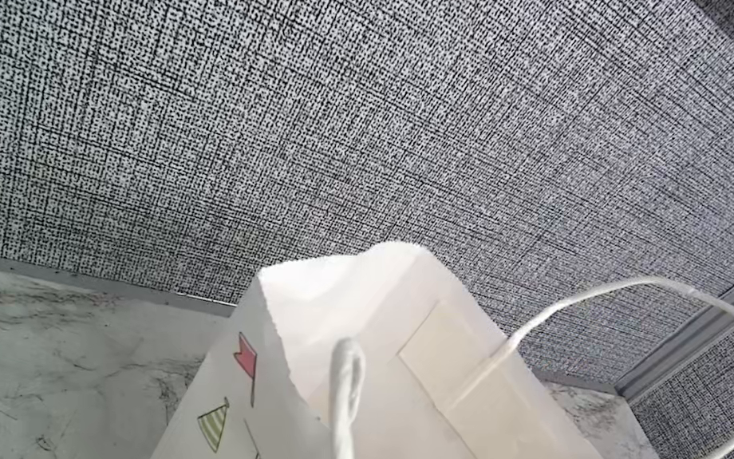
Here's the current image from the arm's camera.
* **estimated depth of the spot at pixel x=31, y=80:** 15.5 in
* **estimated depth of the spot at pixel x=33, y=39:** 15.0 in
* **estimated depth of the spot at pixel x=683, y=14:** 19.9 in
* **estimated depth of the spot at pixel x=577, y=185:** 23.4 in
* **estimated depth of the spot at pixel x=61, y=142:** 16.6 in
